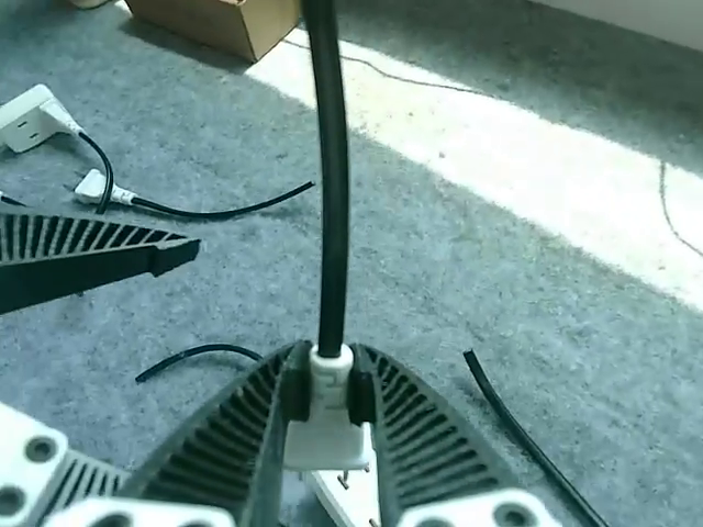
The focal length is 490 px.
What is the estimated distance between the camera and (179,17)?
0.407 meters

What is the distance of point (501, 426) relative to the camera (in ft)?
0.800

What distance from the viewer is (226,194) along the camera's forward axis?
1.077 feet

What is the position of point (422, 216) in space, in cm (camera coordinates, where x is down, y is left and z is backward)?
(-3.0, -3.6, -31.2)

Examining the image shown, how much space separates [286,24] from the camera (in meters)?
0.414

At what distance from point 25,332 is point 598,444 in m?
0.311

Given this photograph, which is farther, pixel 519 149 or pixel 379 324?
pixel 519 149

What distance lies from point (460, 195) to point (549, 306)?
0.296 feet

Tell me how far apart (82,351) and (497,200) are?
25.9cm

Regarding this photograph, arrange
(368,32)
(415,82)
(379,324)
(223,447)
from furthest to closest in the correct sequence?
(368,32) → (415,82) → (379,324) → (223,447)

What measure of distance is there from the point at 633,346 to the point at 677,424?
1.65 inches

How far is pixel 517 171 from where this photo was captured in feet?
1.075

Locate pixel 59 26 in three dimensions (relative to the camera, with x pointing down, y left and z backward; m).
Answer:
(-0.209, 0.269, -0.435)

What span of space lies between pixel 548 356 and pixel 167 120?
1.007 ft

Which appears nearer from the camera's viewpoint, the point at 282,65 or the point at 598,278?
the point at 598,278

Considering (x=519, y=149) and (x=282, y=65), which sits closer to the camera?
(x=519, y=149)

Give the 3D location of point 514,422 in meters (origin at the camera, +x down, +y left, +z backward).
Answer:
(0.076, -0.072, -0.240)

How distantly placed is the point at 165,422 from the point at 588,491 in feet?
0.678

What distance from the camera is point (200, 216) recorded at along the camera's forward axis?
318 mm

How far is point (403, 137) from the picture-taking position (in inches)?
13.69

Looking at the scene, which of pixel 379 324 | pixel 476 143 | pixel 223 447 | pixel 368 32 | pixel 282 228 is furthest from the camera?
pixel 368 32

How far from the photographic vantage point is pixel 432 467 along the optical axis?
8.5cm

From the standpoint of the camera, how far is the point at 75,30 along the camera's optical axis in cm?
43.2
